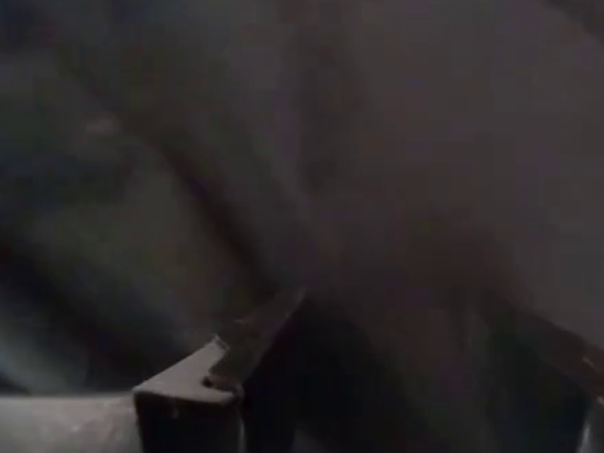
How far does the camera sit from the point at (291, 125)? 0.121m
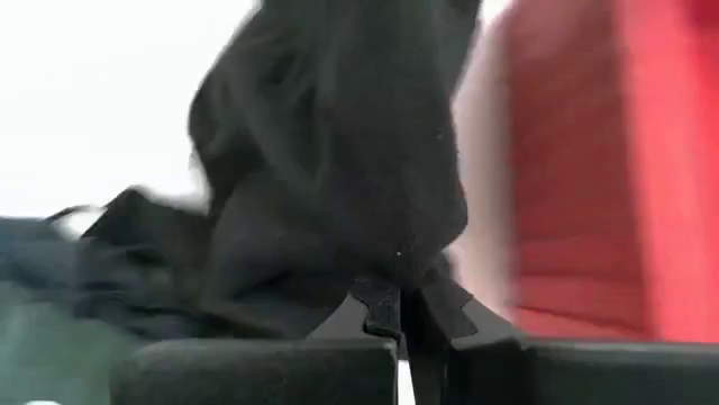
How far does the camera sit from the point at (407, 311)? 0.084m
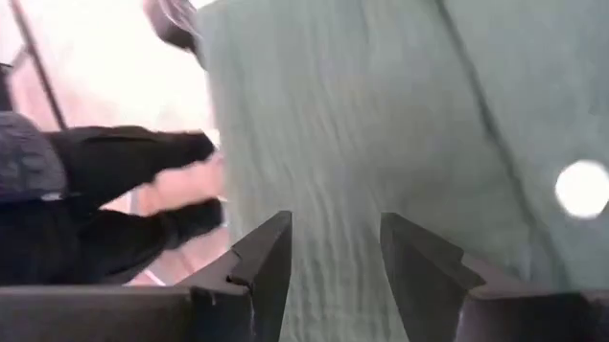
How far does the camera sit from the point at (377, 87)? 0.141m
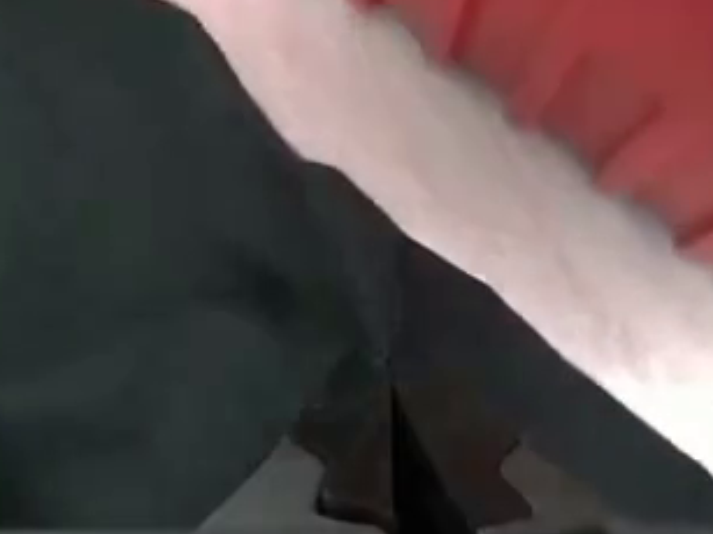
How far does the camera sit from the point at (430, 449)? 0.074m
